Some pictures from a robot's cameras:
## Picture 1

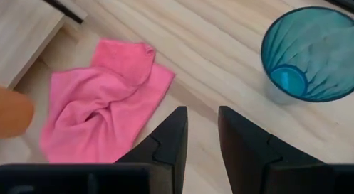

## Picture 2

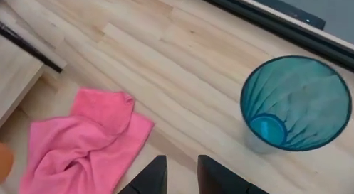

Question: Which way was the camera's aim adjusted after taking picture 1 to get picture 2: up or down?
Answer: up

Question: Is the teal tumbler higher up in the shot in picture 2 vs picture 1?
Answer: no

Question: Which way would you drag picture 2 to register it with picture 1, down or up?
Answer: up

